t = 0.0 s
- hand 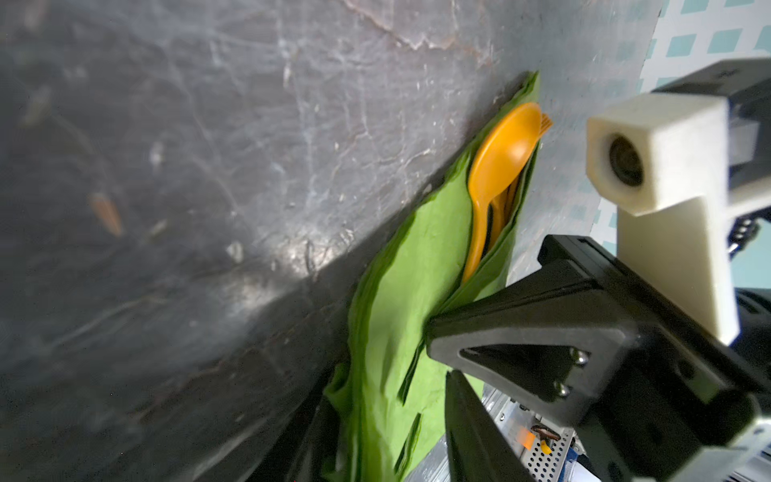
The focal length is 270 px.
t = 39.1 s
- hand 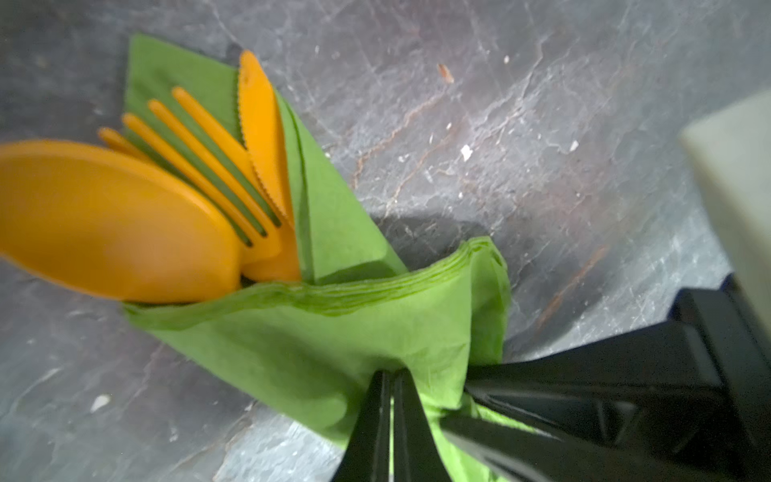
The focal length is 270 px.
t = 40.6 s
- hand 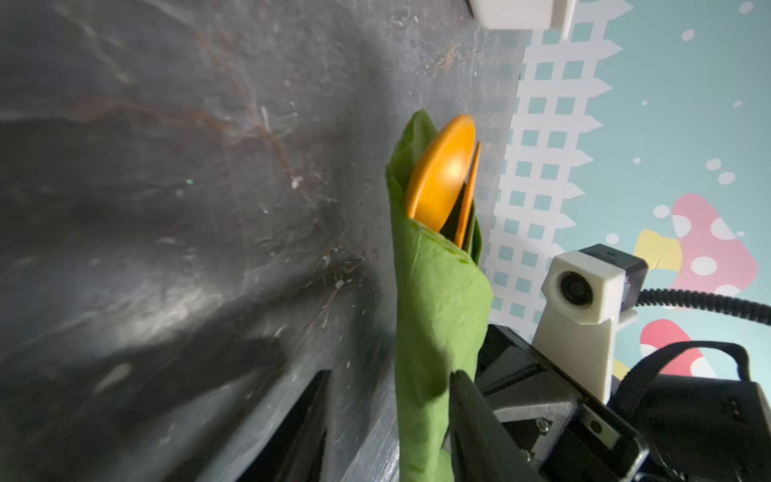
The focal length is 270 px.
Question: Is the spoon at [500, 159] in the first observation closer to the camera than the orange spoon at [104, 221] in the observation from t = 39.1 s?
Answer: No

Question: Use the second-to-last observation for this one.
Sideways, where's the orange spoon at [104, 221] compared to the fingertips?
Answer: Left: 6.5 cm

